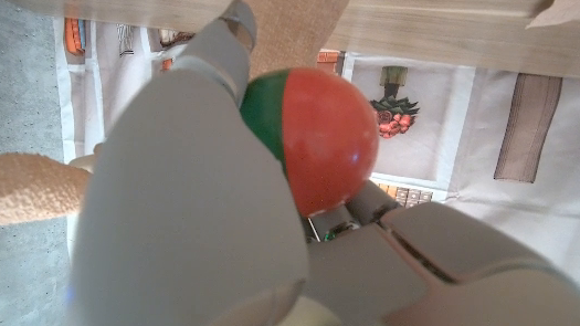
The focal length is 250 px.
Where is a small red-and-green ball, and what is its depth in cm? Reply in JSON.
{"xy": [317, 133], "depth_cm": 8.9}
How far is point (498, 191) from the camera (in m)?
0.39
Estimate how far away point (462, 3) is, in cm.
24.3
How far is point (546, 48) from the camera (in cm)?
28.6
